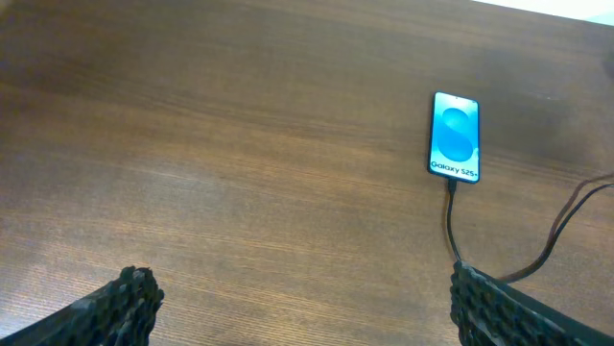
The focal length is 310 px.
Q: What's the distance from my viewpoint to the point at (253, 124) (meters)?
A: Around 0.46 meters.
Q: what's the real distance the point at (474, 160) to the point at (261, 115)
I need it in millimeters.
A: They're about 326 millimeters apart.
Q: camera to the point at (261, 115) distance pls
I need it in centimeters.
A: 47 centimeters, roughly.
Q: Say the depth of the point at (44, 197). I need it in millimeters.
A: It's about 383 millimeters away.
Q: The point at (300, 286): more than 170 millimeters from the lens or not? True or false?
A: true
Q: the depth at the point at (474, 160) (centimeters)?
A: Close to 46 centimeters.
